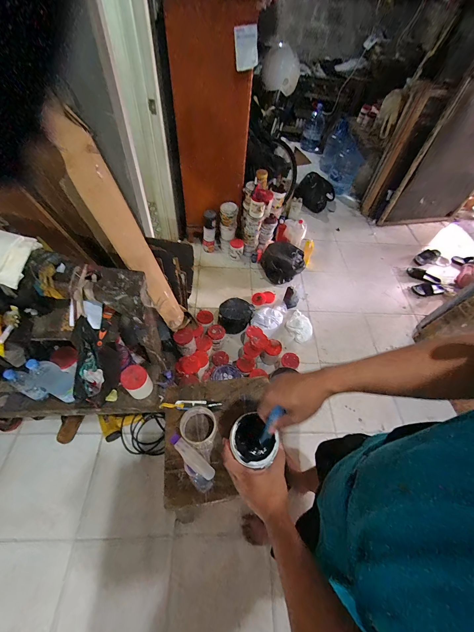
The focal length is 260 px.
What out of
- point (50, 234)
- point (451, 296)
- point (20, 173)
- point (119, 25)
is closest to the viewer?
point (20, 173)

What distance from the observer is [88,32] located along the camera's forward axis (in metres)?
0.674

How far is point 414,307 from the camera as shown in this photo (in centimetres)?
196.4

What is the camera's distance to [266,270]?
200.4 cm

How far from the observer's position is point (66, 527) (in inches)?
43.80

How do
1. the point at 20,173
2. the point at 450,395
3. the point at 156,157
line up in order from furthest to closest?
the point at 156,157 → the point at 20,173 → the point at 450,395

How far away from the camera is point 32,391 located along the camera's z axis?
3.460 ft

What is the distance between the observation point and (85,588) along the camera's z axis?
3.295 feet

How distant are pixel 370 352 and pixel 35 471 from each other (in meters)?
1.882

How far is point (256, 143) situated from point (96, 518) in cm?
259.6

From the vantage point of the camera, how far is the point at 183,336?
1.299 m

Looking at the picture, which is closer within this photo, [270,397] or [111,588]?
[270,397]

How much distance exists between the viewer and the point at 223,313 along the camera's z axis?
1.583m

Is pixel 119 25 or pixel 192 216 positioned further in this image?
pixel 192 216

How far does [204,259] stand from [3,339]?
154.0cm

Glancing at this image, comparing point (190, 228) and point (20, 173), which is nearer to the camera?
point (20, 173)

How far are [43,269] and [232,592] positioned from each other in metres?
1.383

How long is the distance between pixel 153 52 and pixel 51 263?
1243mm

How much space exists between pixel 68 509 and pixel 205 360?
2.941ft

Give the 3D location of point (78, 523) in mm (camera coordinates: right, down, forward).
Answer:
(-695, 909, 1124)

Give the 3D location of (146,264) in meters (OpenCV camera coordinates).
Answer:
(-0.390, -0.224, 1.109)

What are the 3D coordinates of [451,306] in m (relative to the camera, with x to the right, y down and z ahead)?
(1.255, -0.055, 1.498)

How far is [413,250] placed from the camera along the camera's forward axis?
2.400 m
